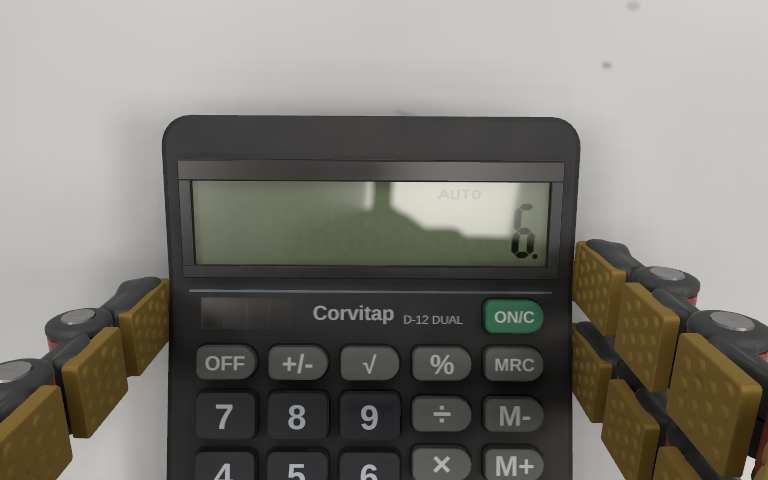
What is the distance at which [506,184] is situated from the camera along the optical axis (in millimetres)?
162

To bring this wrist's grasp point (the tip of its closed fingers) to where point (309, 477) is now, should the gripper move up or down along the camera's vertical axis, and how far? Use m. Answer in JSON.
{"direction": "down", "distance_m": 0.045}

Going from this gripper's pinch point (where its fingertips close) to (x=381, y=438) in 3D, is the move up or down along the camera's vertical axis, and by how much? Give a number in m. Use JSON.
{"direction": "down", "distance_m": 0.034}

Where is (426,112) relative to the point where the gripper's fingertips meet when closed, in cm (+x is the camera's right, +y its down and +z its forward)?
(1.9, -6.8, 4.0)

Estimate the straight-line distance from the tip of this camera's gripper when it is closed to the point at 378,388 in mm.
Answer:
21

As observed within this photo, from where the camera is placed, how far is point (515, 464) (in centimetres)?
16.3

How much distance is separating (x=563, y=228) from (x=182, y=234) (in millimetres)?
108

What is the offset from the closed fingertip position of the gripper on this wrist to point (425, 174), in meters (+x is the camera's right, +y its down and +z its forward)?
(0.015, -0.040, -0.008)

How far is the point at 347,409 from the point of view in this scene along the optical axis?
163mm

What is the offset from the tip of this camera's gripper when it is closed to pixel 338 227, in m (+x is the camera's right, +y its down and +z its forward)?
(-0.009, -0.026, -0.003)

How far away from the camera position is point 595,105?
0.682 feet

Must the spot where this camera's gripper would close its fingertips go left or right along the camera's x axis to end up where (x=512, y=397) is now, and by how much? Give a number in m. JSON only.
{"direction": "right", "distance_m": 0.041}

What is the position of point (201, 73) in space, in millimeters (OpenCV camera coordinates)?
(-66, -60, 209)

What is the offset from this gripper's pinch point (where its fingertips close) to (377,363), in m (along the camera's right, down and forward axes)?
(0.002, 0.013, -0.004)

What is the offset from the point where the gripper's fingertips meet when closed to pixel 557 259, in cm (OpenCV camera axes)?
(5.3, -1.7, -0.4)

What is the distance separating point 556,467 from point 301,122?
0.122m

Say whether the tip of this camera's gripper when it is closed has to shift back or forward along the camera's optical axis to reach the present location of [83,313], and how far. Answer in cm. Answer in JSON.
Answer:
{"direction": "back", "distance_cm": 2.4}

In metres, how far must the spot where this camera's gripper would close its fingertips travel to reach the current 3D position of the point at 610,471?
0.102

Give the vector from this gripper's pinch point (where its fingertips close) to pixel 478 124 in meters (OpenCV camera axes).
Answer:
(0.030, -0.054, -0.008)

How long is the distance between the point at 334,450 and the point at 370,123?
94 mm
